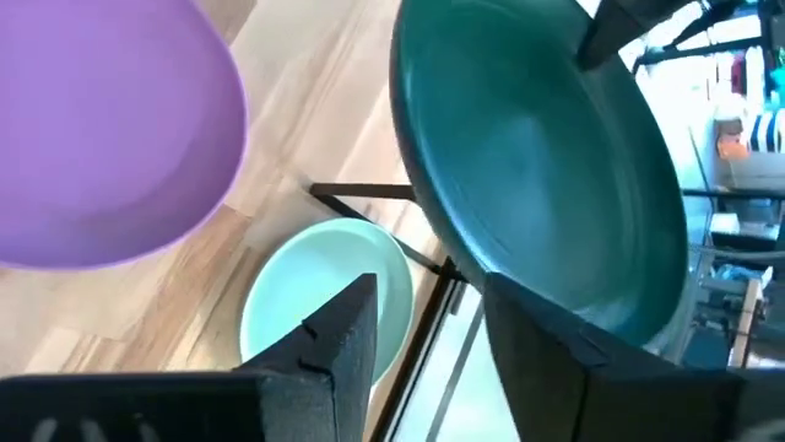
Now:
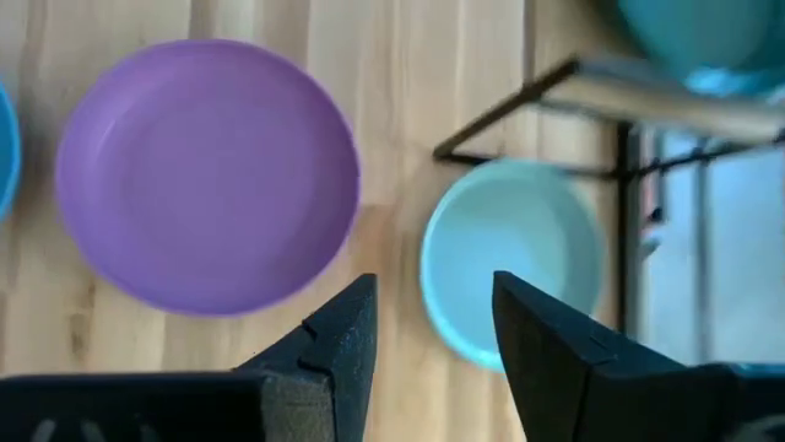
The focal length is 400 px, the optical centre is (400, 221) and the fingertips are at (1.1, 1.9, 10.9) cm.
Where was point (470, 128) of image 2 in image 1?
[350, 185]
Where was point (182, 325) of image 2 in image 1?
out of view
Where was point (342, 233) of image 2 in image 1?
[190, 224]
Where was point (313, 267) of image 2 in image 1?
[140, 245]
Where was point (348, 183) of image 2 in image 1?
[220, 177]
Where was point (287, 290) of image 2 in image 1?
[101, 259]
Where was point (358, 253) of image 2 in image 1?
[194, 248]
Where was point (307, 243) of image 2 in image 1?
[144, 216]
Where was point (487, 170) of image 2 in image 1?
[351, 223]
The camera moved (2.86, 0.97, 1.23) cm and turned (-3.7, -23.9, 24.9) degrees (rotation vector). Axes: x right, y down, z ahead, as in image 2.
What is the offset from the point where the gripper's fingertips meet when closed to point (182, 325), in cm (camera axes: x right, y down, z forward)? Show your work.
Same point in image 1: out of view, so can't triangulate
Estimated depth: about 28.9 cm
Right of the camera: about -15.9 cm
Down from the camera: about 7.6 cm
Offset = (right, down, depth) - fingertips = (-15.9, 7.6, 28.9) - (1.1, 1.9, 10.9) = (-17.0, 5.7, 18.0) cm
Between the fingers? no
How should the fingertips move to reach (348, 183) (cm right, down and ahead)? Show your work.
Same point in image 1: (220, 177)
Lens distortion: small
Without the rotation = (220, 177) rotated by (3.7, 23.9, -24.9) degrees = (386, 195)
Parallax in x = 386 - 348 = 38 px
Pixels from centre = 386 - 400 = -14 px
Depth = (focal length * move right - pixels from centre * move ahead) / parallax = (400 * 2.86 - (-14) * 1.23) / 38 = (1144 - (-17.22)) / 38 = 1161.22 / 38 = 30.6 cm
Right of the camera = (x - centre x) * depth / focal length = (348 - 400) * 30.6 / 400 = -4.0 cm
Down from the camera = (y - centre y) * depth / focal length = (183 - 221) * 30.6 / 400 = -2.9 cm
Offset = (right, down, depth) - fingertips = (-4.0, -2.9, 30.6) - (1.1, 1.9, 10.9) = (-5.1, -4.8, 19.7) cm
Between the fingers? no
